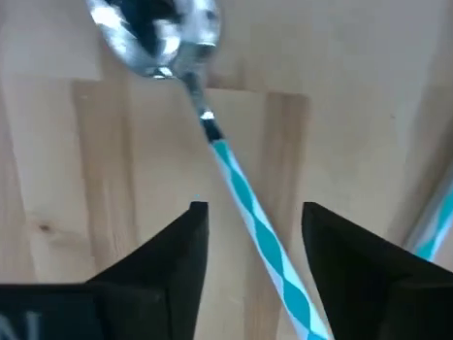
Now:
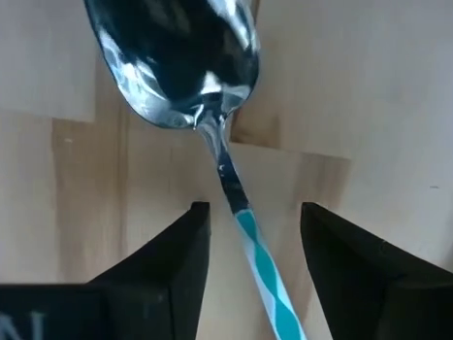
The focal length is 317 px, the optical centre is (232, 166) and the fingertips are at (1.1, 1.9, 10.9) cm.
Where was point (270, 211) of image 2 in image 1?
[245, 144]
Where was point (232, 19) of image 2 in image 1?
out of view
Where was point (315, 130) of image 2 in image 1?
[276, 70]
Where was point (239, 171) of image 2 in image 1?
[216, 113]
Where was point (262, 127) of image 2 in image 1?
[231, 73]
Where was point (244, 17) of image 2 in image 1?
out of view
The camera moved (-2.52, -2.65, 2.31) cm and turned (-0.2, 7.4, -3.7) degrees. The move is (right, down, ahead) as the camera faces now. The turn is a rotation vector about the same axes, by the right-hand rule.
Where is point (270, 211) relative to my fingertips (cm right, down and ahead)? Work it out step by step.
Match in image 1: (245, 144)
Lens distortion: small
Corrected for the turn = (245, 144) rotated by (0.2, -7.4, 3.7) degrees = (205, 142)
Disparity in y = 142 - 211 = -69 px
Pixels from centre = 142 - 166 = -24 px
Depth = (focal length × move down - pixels from centre × move ahead) / disparity = (317 × (-2.65) - (-24) × 2.31) / (-69) = (-840.05 - (-55.44)) / (-69) = -784.61 / (-69) = 11.4 cm
Right of the camera = (x - centre x) × depth / focal length = (270 - 232) × 11.4 / 317 = 1.4 cm
Down from the camera = (y - centre y) × depth / focal length = (211 - 166) × 11.4 / 317 = 1.6 cm
From the fingertips = (right, down, depth) - fingertips = (1.4, 1.6, 11.4) - (1.1, 1.9, 10.9) = (0.3, -0.3, 0.5) cm
Between the fingers? maybe
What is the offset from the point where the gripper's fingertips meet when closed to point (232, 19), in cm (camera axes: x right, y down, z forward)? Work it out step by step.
Match in image 1: out of view, so can't triangulate
Estimated depth ≈ 9.0 cm
Right of the camera = (x - centre x) × depth / focal length = (232 - 232) × 9.0 / 317 = 0.0 cm
Down from the camera = (y - centre y) × depth / focal length = (19 - 166) × 9.0 / 317 = -4.2 cm
From the fingertips = (right, down, depth) - fingertips = (0.0, -4.2, 9.0) - (1.1, 1.9, 10.9) = (-1.1, -6.1, -1.9) cm
Between the fingers? no
